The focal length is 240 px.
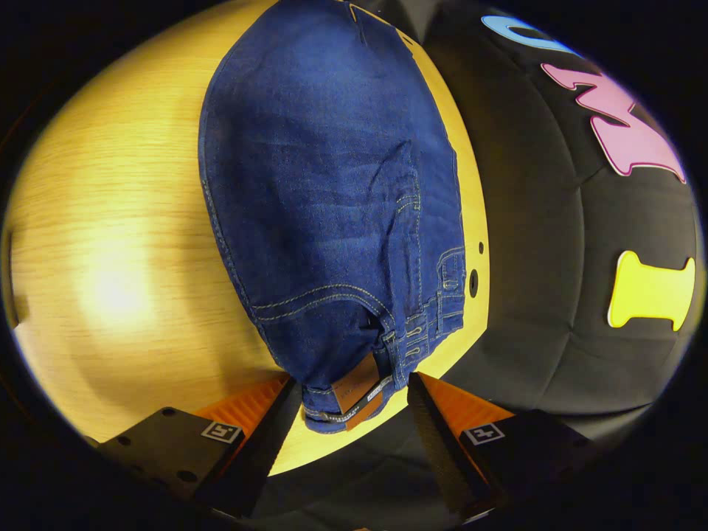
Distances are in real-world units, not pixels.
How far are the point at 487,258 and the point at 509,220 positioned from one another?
112 millimetres

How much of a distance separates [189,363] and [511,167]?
1.979ft

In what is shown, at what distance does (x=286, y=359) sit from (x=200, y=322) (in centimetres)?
5.5

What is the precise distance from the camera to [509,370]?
17.48 inches

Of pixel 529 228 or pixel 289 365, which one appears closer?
pixel 289 365

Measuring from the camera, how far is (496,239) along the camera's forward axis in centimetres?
46.2

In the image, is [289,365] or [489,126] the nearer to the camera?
[289,365]

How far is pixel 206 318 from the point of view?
0.107 m

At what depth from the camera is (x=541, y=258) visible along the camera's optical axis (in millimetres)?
374

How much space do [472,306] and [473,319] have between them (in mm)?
40

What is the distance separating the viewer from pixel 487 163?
435mm

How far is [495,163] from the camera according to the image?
0.416m

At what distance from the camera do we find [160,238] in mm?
89

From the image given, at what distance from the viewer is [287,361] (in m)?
0.126

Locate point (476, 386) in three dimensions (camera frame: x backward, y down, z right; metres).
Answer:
(-0.527, 0.388, 0.352)

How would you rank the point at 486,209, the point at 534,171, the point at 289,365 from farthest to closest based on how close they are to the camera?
the point at 486,209, the point at 534,171, the point at 289,365

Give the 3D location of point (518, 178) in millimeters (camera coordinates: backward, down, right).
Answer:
(-380, -211, 350)

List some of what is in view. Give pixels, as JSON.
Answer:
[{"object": "jeans", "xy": [327, 184]}, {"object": "table", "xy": [113, 243]}]
